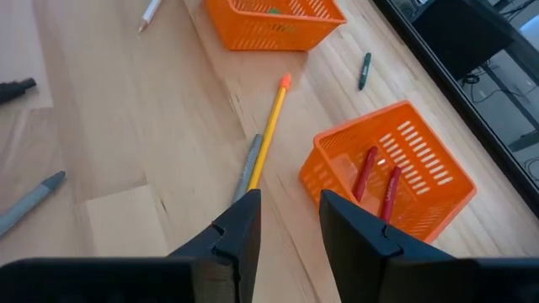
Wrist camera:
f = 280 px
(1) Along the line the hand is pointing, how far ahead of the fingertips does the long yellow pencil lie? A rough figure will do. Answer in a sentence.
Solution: Ignoring sideways offset, the long yellow pencil is ahead of the fingertips along the gripper's axis by 0.22 meters.
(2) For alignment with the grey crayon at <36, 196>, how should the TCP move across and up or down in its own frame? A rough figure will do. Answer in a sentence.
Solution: In gripper coordinates, pointing the fingers straight at the grey crayon at <36, 196> calls for a shift of 0.15 meters to the left and 0.03 meters down.
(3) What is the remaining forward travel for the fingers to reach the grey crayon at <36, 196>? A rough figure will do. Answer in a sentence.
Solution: For the fingertips to be even with the grey crayon at <36, 196>, the arm must advance 0.05 meters.
